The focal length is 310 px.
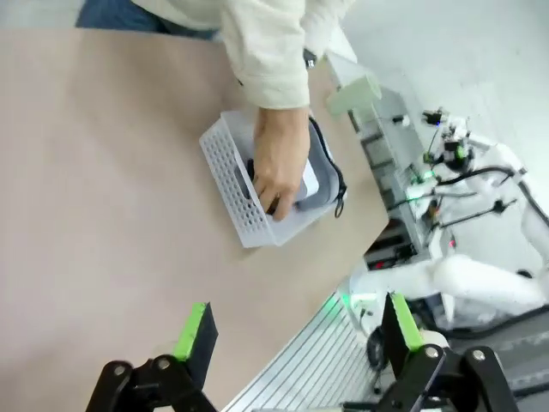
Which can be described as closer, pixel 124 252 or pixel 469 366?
pixel 469 366

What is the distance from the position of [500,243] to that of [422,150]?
1234mm

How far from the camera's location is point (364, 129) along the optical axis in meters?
1.716

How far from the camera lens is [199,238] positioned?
17.13 inches

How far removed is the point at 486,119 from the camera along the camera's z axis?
2165 millimetres

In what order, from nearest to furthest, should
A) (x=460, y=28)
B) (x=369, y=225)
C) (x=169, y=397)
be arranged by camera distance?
(x=169, y=397)
(x=369, y=225)
(x=460, y=28)

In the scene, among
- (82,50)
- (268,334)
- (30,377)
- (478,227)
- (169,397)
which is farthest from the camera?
(478,227)

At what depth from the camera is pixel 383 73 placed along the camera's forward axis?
8.480 feet

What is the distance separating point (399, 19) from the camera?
7.611 feet

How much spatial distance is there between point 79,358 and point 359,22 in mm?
3182

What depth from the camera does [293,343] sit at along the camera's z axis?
726 millimetres

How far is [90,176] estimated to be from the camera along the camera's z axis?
0.331 metres

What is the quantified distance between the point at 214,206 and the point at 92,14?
1.562 feet

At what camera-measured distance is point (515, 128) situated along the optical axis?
6.599 ft

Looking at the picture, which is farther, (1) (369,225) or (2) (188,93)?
(1) (369,225)

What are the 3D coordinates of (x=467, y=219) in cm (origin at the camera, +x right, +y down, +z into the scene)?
(168.1, 7.4, 234.4)

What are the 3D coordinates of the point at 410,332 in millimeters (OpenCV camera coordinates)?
(51, 45, 102)

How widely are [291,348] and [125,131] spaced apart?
23.90 inches

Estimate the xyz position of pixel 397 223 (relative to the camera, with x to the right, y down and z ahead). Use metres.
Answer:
(0.761, 0.079, 1.822)

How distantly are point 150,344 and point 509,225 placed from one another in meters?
3.075

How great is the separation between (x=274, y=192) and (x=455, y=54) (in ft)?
8.828

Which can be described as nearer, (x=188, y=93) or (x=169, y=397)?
(x=169, y=397)

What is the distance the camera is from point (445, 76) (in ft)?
7.447
